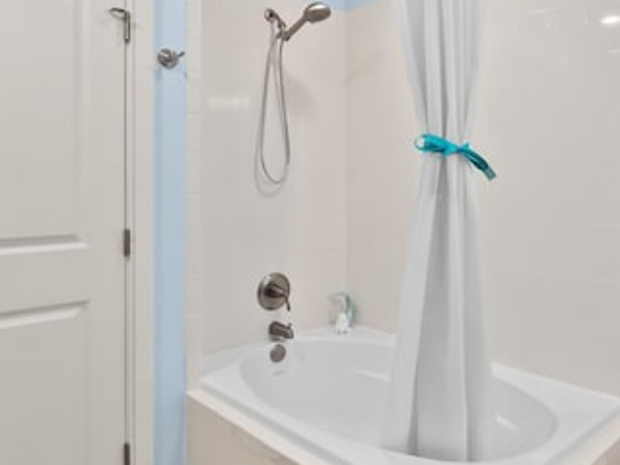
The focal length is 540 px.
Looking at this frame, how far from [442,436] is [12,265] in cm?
138

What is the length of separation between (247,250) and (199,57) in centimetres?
88

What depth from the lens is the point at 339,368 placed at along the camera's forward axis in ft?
8.41

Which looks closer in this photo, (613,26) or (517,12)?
(613,26)

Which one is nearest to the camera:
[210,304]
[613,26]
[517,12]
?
[613,26]

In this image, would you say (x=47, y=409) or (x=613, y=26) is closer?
(x=613, y=26)

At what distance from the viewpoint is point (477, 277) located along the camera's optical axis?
139cm

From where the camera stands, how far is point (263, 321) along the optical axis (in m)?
2.65

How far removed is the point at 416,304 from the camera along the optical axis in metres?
1.43

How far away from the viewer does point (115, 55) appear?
198cm

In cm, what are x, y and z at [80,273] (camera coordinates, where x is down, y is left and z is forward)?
(12, 71, 200)

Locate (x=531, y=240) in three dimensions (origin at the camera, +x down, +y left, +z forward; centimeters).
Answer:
(3, -83, 190)

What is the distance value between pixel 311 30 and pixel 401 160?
0.81 meters

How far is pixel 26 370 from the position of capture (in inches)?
76.5

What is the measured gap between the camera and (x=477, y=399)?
1437 millimetres

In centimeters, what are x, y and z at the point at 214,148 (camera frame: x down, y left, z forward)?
(-37, 39, 248)

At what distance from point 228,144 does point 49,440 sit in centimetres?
124

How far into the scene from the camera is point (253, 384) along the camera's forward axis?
2337 mm

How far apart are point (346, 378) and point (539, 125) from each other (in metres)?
1.44

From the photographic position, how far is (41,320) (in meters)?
1.95

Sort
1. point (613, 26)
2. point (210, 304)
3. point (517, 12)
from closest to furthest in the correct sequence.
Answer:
1. point (613, 26)
2. point (517, 12)
3. point (210, 304)

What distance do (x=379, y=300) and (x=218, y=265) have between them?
0.77 m

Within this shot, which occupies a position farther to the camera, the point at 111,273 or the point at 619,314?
the point at 111,273
